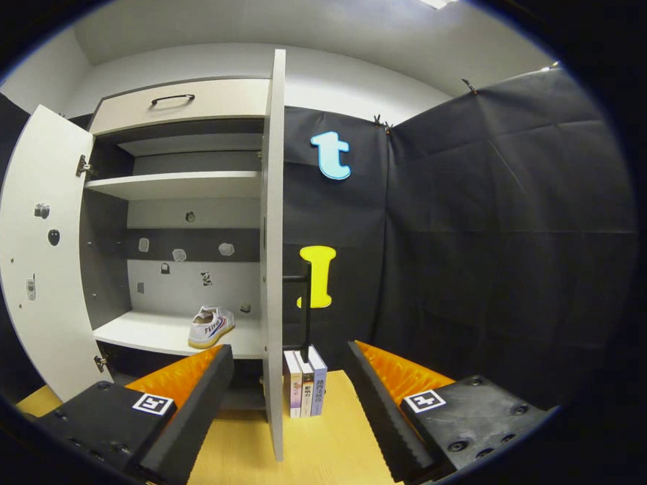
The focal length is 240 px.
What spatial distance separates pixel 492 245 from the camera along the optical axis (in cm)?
66.1

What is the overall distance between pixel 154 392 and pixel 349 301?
1.115 metres

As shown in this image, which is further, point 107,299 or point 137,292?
point 137,292

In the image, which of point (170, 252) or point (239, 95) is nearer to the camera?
point (239, 95)

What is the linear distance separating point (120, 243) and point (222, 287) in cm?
39.4

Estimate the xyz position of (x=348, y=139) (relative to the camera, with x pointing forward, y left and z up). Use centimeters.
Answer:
(115.3, -15.0, 61.7)

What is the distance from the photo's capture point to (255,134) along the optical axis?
0.561m

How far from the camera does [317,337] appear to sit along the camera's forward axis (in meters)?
1.076

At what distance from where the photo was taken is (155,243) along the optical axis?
0.642 metres

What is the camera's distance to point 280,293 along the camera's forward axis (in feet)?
0.730

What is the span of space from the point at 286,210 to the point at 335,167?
34.4cm

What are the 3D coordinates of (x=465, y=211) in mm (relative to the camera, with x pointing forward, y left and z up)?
(783, -546, 129)

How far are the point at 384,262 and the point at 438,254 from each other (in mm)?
340

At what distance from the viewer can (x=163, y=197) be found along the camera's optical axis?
608 millimetres

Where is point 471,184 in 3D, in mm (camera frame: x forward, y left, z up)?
(752, -570, 242)

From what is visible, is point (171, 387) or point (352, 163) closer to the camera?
point (171, 387)

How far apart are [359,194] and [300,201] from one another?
31.0 cm

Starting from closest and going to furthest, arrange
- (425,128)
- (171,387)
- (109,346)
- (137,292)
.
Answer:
(171,387), (109,346), (137,292), (425,128)

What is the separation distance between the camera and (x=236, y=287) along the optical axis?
72.3 cm

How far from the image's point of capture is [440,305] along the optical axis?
0.844 meters

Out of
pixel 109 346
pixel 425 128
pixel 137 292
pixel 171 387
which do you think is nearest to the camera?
pixel 171 387

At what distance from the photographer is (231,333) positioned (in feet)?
1.854

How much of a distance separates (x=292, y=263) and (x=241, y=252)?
0.331 meters
